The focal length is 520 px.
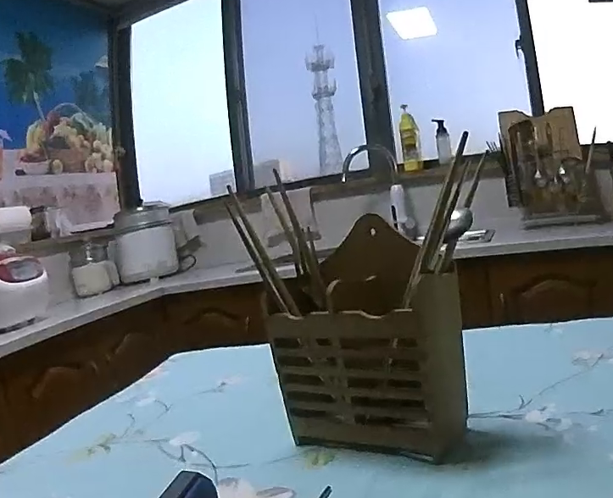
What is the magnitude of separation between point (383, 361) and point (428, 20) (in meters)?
2.05

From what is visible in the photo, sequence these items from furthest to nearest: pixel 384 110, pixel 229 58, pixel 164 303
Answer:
pixel 229 58, pixel 384 110, pixel 164 303

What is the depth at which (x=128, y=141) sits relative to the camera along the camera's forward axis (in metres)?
2.61

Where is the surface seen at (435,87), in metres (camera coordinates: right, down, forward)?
(0.505, -0.684, 2.070)

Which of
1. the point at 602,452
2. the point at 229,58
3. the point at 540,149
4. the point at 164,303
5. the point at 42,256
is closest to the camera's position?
the point at 602,452

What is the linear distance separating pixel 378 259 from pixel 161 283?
1.56m

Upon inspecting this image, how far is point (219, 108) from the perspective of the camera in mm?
2441

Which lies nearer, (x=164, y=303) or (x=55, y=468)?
(x=55, y=468)

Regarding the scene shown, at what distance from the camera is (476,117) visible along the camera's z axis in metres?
2.01

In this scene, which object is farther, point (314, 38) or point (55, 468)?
point (314, 38)

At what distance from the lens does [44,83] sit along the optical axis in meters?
2.12

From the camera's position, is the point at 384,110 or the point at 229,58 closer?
the point at 384,110

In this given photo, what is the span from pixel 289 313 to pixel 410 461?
15.2 centimetres

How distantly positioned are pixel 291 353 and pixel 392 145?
1822 mm

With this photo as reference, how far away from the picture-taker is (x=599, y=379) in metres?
0.43

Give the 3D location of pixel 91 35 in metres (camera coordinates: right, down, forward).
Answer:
(-1.172, -1.119, 2.418)

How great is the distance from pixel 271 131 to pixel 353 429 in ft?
6.83

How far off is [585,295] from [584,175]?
51.3 cm

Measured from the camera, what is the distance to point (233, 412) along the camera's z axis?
544 millimetres

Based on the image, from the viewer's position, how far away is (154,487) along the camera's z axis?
389mm

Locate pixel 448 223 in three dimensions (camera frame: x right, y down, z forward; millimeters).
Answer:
(102, -20, 370)

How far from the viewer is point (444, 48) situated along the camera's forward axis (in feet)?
6.72

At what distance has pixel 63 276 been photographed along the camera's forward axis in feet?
6.51
